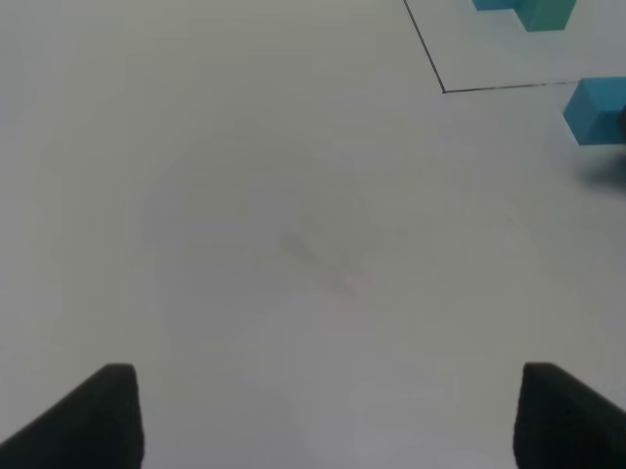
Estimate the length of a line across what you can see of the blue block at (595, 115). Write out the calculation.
Actual size ≈ 5.4 cm
Edges: (595, 78), (595, 144)
Apparent size = 144 - 78 = 66 px
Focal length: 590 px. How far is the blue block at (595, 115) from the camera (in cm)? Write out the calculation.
Distance from the camera = focal length * actual size / apparent size = 590 * 5.4 / 66 = 48.3 cm
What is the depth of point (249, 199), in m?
0.439
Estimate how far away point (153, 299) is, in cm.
38.3
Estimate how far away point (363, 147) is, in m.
0.483
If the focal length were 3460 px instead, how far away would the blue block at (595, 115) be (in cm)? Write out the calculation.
Distance from the camera = focal length * actual size / apparent size = 3460 * 5.4 / 66 = 283.1 cm
